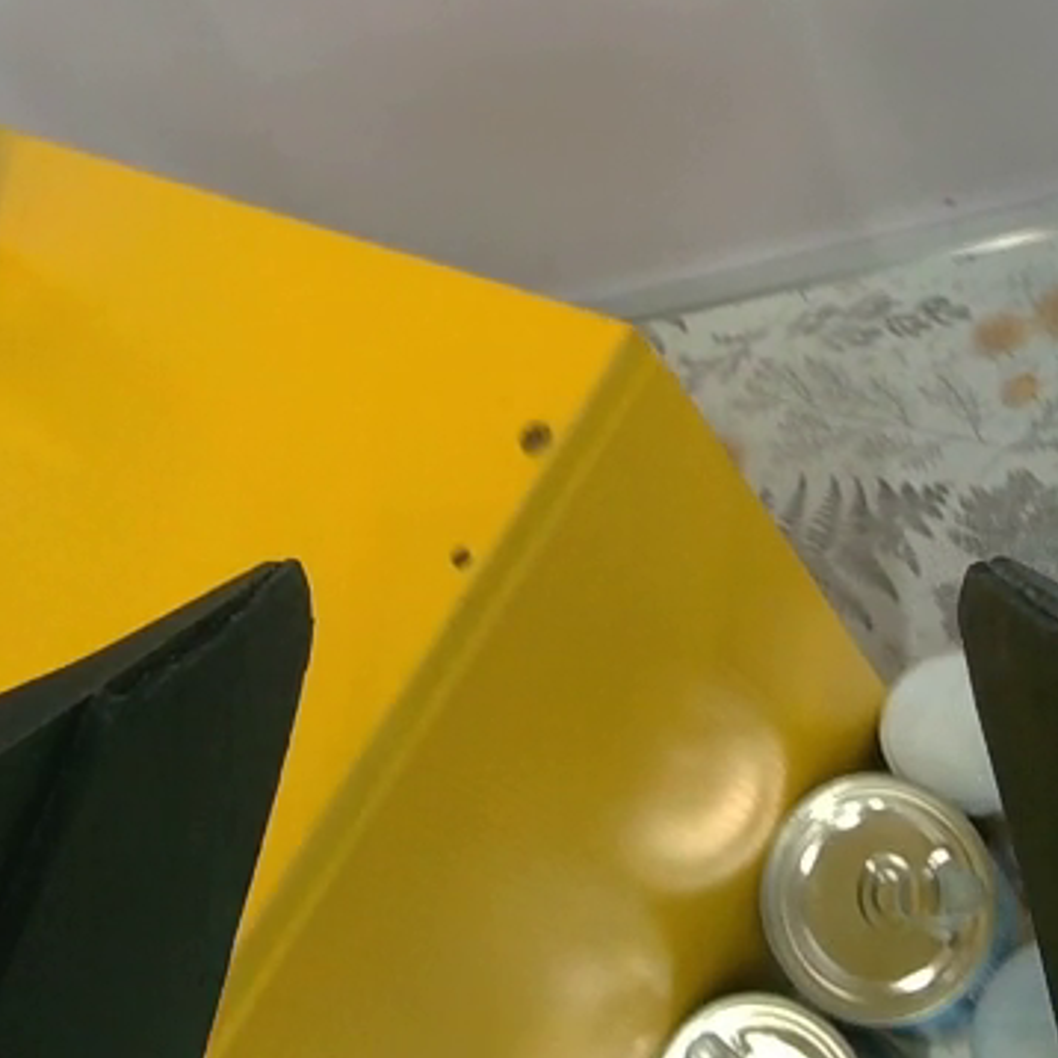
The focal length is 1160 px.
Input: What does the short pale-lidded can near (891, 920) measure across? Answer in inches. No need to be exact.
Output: In reality, the short pale-lidded can near (891, 920) is 3 in wide.
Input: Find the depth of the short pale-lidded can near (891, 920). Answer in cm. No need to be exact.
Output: From where the picture was taken, the short pale-lidded can near (891, 920) is about 41 cm away.
